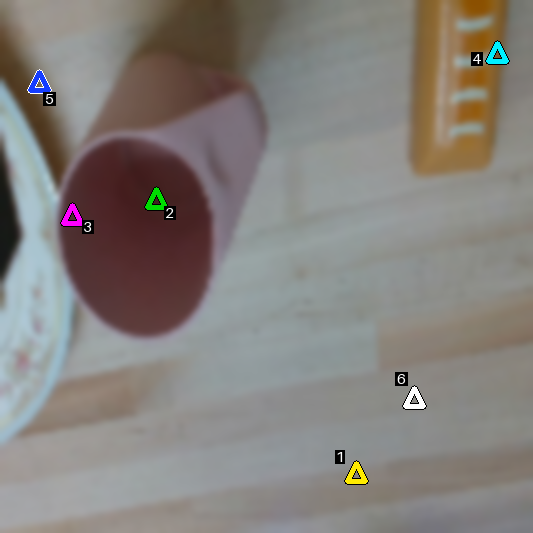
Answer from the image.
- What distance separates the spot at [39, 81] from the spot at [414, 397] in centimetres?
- 33.3 centimetres
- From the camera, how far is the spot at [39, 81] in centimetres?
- 34.8 centimetres
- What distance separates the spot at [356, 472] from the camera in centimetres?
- 45.2 centimetres
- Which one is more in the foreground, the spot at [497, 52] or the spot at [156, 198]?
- the spot at [497, 52]
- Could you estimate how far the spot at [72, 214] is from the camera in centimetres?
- 27.7 centimetres
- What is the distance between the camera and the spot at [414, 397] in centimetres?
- 42.5 centimetres
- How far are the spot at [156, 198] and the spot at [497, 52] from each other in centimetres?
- 23.3 centimetres
